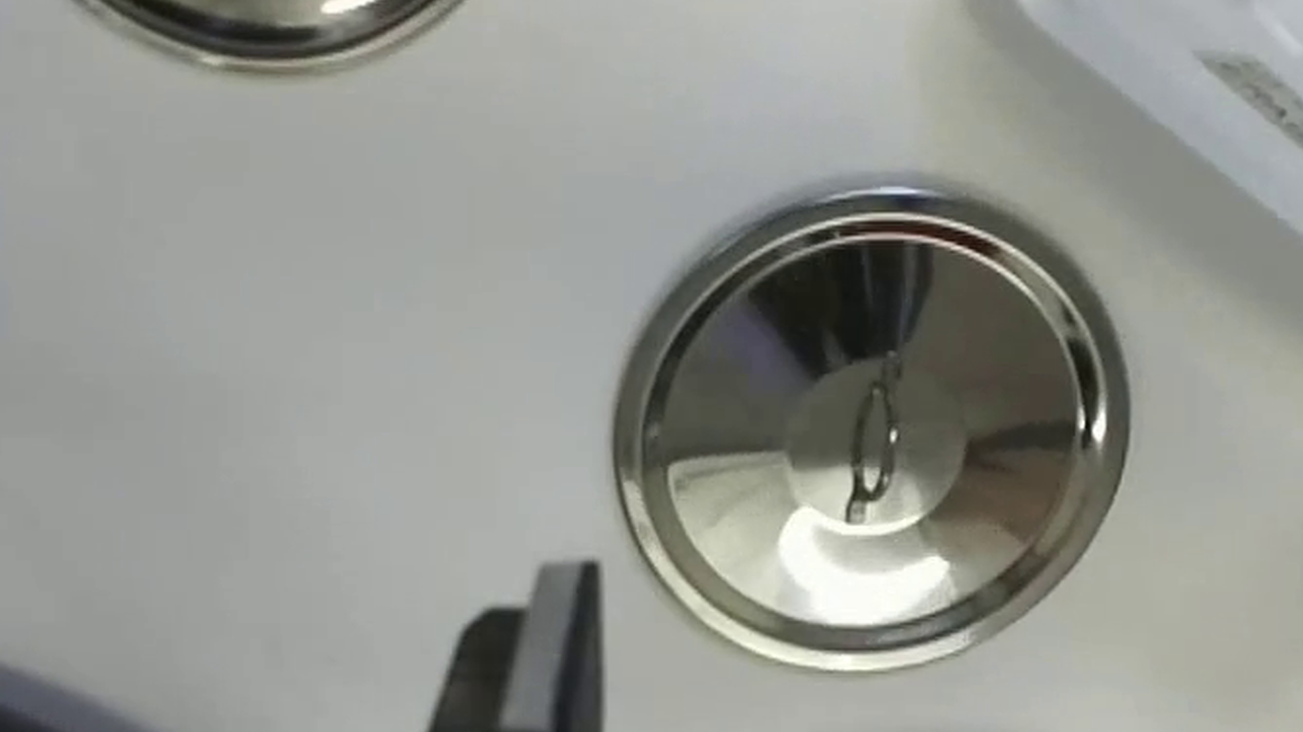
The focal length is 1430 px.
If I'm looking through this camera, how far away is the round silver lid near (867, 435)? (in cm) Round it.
28
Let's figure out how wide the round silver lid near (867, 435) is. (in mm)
101
